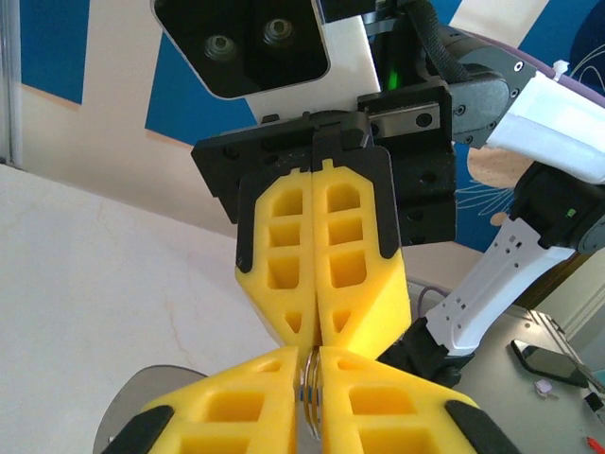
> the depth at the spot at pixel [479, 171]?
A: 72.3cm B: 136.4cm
A: 72.3cm
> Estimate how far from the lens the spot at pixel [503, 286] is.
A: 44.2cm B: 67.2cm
A: 44.2cm
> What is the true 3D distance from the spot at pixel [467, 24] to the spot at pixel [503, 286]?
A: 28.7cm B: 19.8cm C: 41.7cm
C: 41.7cm
